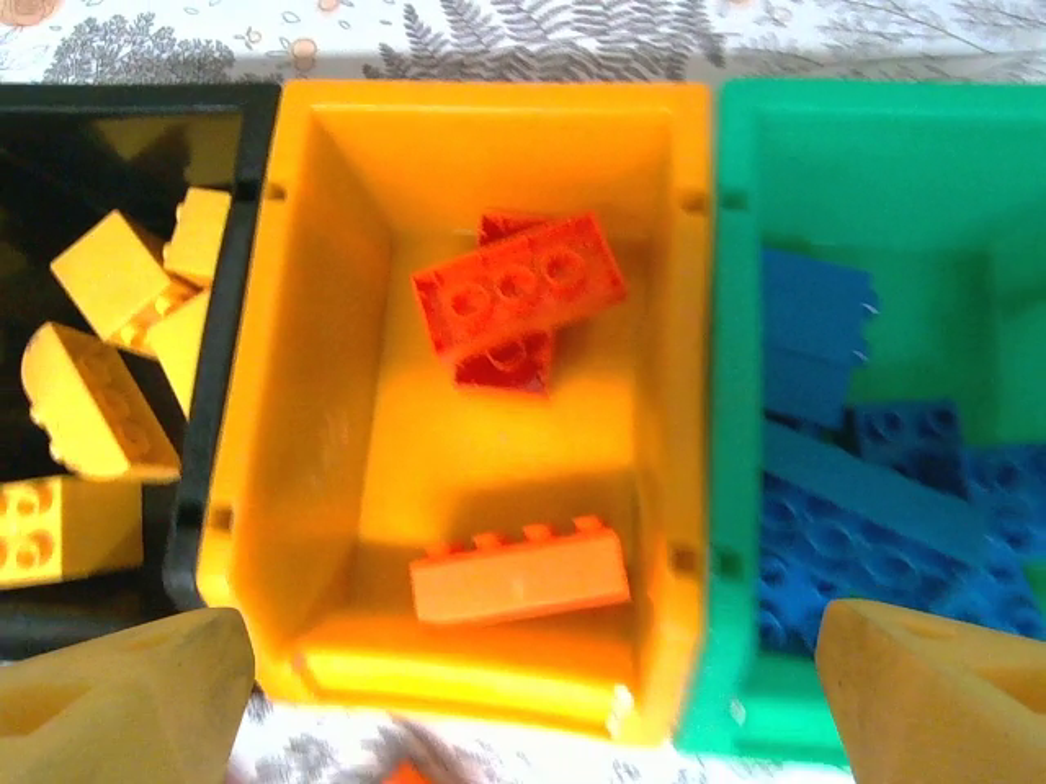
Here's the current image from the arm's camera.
Question: Which would be easier to squeeze onto a nearly full shelf, the orange-yellow bin at 357,461 or the red-orange plastic brick at 546,572?
Answer: the red-orange plastic brick

Question: For the slowest grab of the orange-yellow bin at 357,461, should the gripper parked at the left or right edge of the picture be used?
Answer: right

